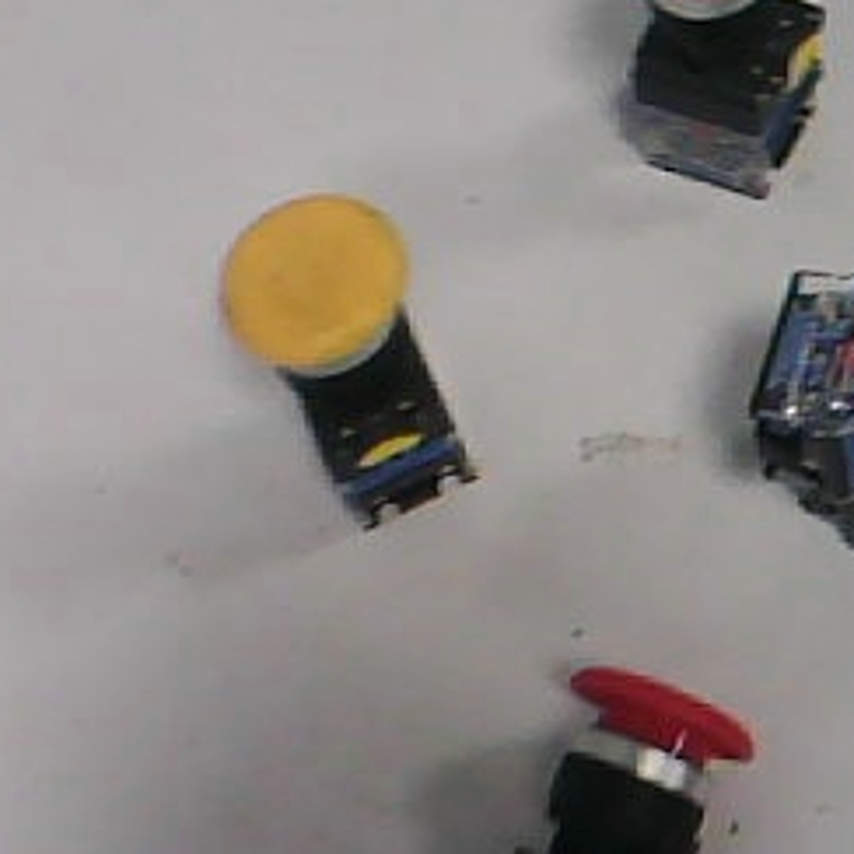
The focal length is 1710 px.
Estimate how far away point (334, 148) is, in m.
0.430
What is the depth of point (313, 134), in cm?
43.3
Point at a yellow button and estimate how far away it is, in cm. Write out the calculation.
Position in the image: (316, 267)
Edge pixels: (233, 324), (402, 239)
Apparent size = sqrt((402 - 233)**2 + (324 - 239)**2) = 189 px
Physical size ~ 3.5 cm
Depth = focal length * physical size / apparent size = 1710 * 3.5 / 189 = 31.7 cm
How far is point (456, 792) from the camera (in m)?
0.361
